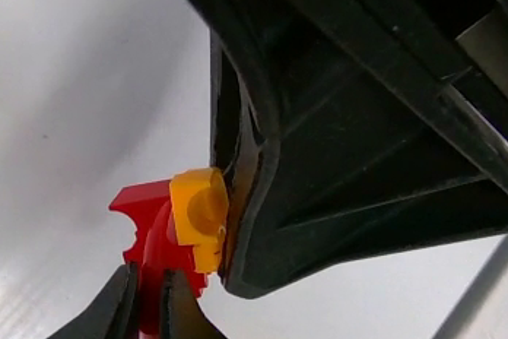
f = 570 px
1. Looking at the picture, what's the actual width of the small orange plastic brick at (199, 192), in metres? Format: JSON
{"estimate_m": 0.012}
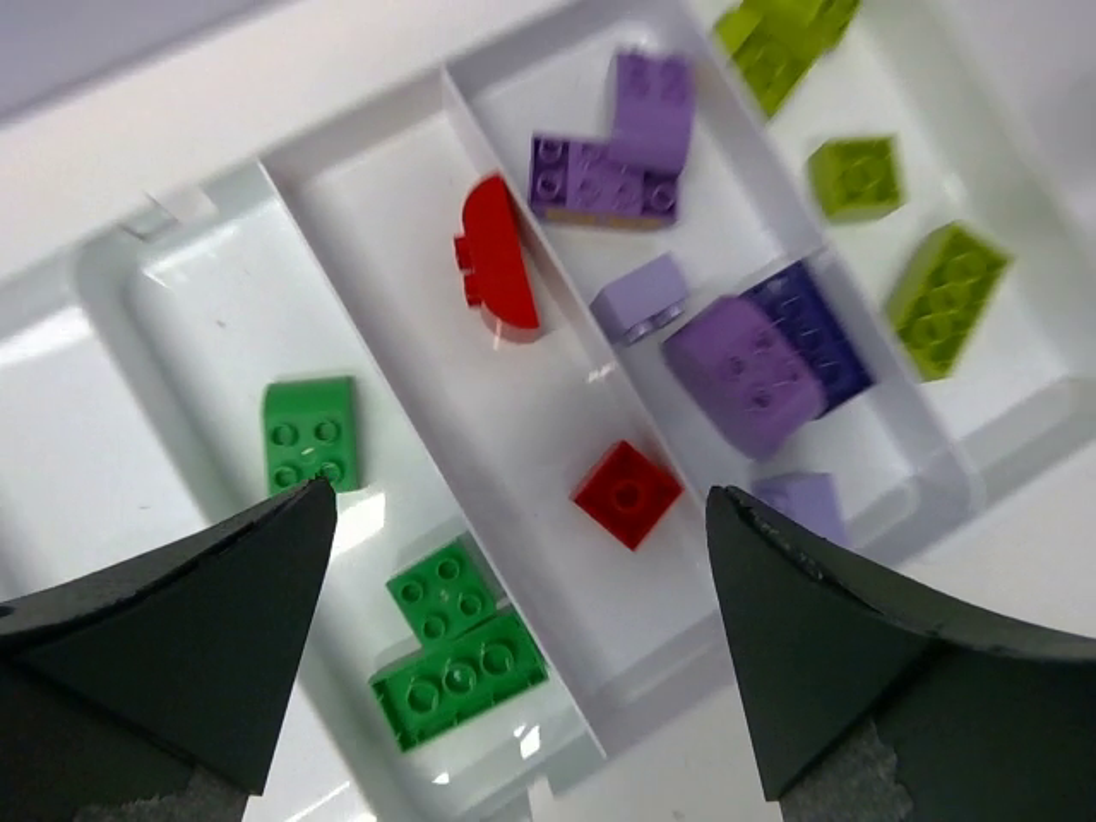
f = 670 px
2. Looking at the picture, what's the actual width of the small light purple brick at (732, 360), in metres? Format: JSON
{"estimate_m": 0.059}
